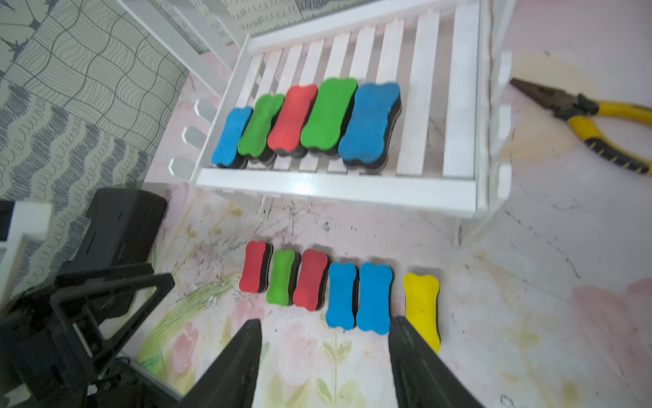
Operator: Looking at the red eraser at (311, 285), how wide is it, in mm?
Robot: 36 millimetres
Operator: Give me the depth of the red eraser at (311, 285). Give it in mm.
Robot: 300 millimetres
Operator: I'd like the distance from the camera to the yellow-topped eraser at (422, 286). Give it in mm.
Robot: 248 millimetres
